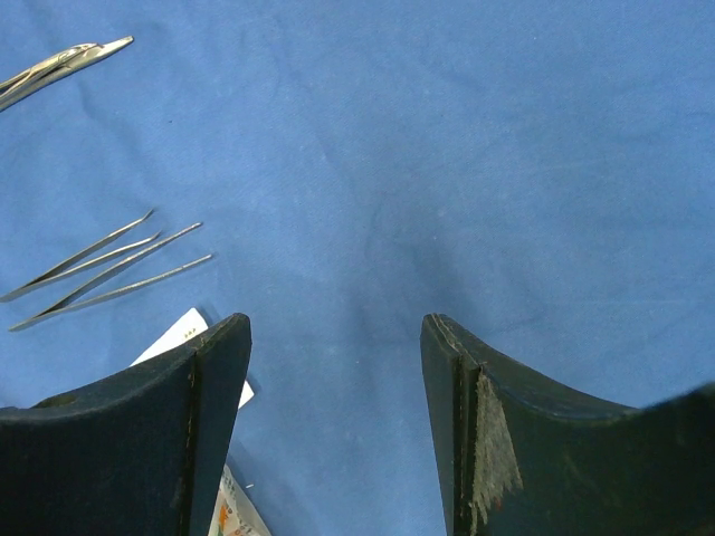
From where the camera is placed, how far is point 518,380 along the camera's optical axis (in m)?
0.09

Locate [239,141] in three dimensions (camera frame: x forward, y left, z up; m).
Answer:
(0.244, 0.066, 0.073)

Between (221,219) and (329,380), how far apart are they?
4.19 inches

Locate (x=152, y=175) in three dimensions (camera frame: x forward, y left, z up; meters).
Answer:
(0.252, 0.119, 0.056)

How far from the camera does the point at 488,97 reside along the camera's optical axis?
0.729 feet

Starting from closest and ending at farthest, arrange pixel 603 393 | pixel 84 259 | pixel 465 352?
pixel 465 352, pixel 603 393, pixel 84 259

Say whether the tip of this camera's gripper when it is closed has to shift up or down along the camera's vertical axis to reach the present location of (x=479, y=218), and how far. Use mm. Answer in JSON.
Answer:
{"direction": "up", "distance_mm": 44}

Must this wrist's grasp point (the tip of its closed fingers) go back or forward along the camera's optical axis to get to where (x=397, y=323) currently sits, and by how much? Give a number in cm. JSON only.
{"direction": "forward", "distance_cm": 7.8}

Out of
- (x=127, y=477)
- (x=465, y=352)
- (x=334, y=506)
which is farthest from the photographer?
(x=334, y=506)

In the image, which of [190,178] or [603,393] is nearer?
[603,393]

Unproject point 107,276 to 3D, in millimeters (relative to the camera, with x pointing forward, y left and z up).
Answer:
(256, 147, -3)

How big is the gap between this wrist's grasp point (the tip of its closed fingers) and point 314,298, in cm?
8.7

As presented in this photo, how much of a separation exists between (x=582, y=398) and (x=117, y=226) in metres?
0.26

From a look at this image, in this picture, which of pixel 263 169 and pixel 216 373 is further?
pixel 263 169

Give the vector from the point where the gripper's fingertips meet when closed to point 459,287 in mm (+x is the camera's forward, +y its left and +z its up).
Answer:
(74, -59, 9)

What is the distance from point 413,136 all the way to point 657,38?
0.408 ft

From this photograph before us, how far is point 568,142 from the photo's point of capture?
216 mm

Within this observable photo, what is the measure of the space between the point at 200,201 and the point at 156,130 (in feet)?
0.17

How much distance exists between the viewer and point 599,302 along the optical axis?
21.2 centimetres

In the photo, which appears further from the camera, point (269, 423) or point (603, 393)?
point (269, 423)

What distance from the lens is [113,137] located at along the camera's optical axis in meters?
0.26

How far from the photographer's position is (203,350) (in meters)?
0.10

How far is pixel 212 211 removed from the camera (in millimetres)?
246

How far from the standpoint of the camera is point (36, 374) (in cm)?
26.3

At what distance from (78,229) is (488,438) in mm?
268

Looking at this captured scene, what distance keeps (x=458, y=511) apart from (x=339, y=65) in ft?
0.71

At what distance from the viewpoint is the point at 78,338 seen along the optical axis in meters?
0.26
